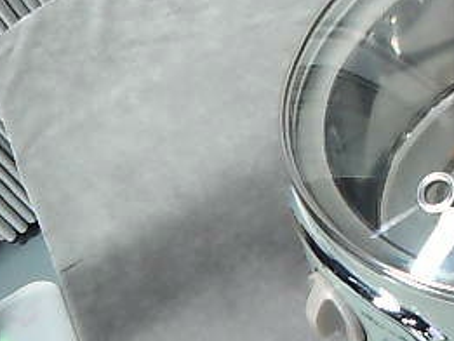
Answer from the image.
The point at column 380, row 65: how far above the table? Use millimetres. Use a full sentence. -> Relative to the table, the height of the point at column 380, row 65 is 102 mm.
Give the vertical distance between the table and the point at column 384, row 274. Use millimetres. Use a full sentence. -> Relative to the table, the height of the point at column 384, row 274 is 131 mm.
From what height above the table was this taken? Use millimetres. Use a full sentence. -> The camera is 375 mm above the table.
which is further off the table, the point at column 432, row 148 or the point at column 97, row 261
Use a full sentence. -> Of the point at column 432, row 148 and the point at column 97, row 261, the point at column 432, row 148 is higher.
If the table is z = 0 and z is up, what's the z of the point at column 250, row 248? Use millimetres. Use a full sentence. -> Measured up from the table, the point at column 250, row 248 is at 0 mm.
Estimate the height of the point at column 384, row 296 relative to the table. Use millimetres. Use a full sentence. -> The point at column 384, row 296 is 119 mm above the table.
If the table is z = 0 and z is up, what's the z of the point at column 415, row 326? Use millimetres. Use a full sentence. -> The point at column 415, row 326 is 110 mm above the table.
